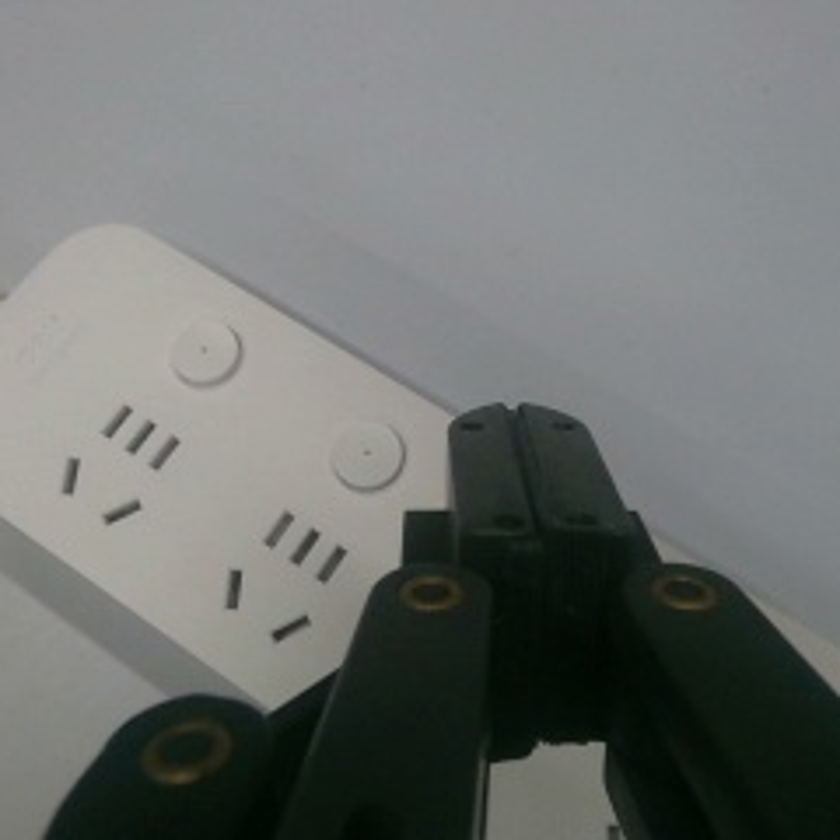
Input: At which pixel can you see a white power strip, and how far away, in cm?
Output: (x=197, y=481), 15.4 centimeters
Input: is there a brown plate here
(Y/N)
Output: N.
